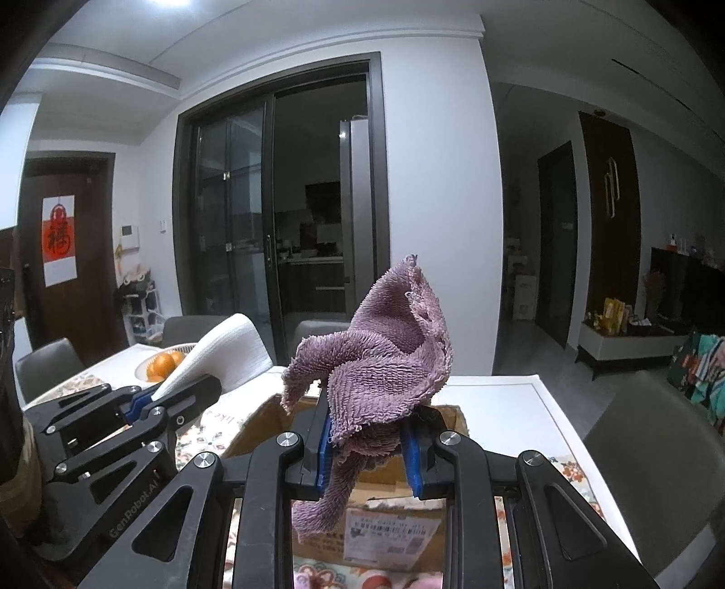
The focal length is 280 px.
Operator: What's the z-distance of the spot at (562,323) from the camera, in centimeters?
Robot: roughly 240.2 cm
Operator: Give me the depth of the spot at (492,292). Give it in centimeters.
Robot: roughly 133.2 cm
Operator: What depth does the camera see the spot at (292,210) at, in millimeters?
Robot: roughly 3533 mm
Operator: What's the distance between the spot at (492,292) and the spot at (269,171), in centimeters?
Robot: roughly 145.4 cm
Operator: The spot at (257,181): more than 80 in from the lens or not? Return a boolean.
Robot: false
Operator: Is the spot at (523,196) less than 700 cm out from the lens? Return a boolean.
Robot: true
